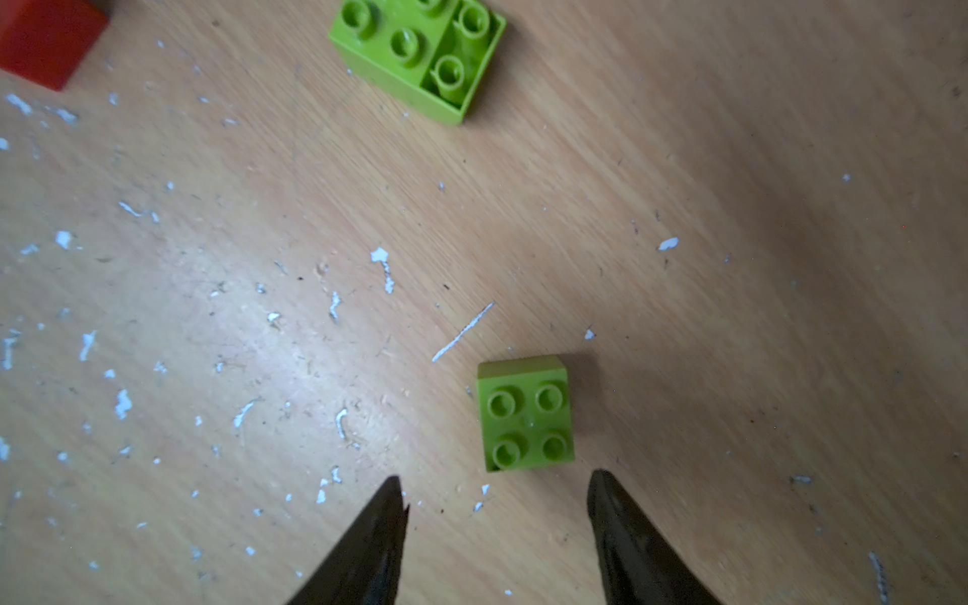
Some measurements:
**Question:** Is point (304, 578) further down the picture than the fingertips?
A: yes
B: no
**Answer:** A: yes

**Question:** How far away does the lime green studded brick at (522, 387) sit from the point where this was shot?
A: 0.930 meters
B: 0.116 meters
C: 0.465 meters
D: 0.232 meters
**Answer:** B: 0.116 meters

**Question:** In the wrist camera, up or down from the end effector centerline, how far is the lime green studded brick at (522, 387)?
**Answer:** 0.011 meters up

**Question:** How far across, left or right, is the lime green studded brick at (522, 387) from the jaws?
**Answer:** 0.010 meters to the right

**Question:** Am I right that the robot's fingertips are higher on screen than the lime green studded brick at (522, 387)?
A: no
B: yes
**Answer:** A: no

